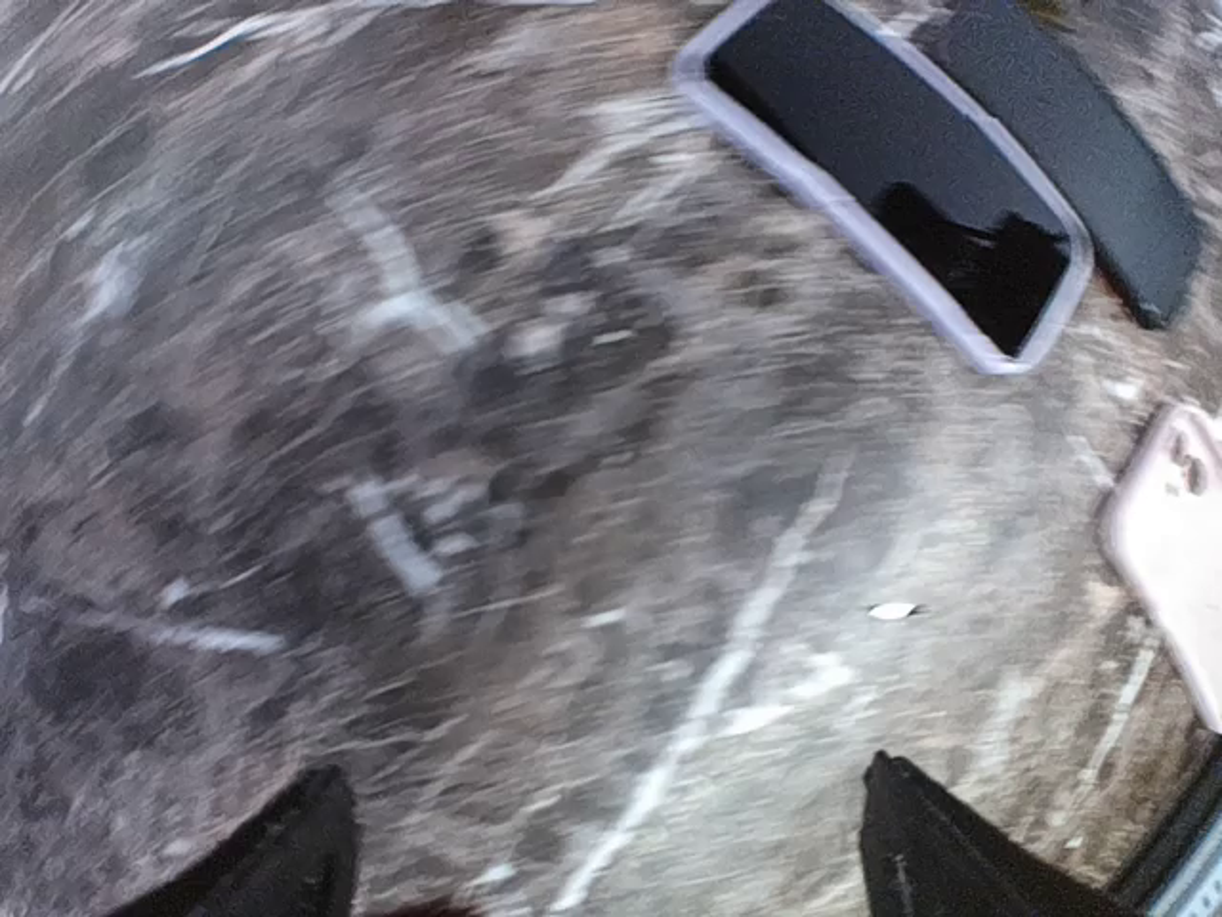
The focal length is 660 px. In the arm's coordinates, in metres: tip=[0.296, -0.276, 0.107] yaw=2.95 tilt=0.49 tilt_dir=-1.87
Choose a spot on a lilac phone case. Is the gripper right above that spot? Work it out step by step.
Lilac phone case: at (760, 144)
Spot straight below the gripper: (591, 667)
Gap right in the picture ≈ 0.055 m
Gap up in the picture ≈ 0.156 m
Picture right, in the arm's axes = (cos(yaw), sin(yaw)) = (cos(2.95), sin(2.95)) = (-0.982, 0.190)
Picture up, in the arm's axes = (-sin(yaw), cos(yaw)) = (-0.190, -0.982)
Move = gap right × picture right + gap up × picture up = 0.055 × (-0.982, 0.190) + 0.156 × (-0.190, -0.982) = (-0.084, -0.143) m
Goal = tip + move = (0.296, -0.276) + (-0.084, -0.143) = (0.212, -0.419) m
Length of the move = √((-0.084)² + (-0.143)²) = 0.166 m
Lined up (within 0.02 m)? 0.166 ≥ 0.02, so no
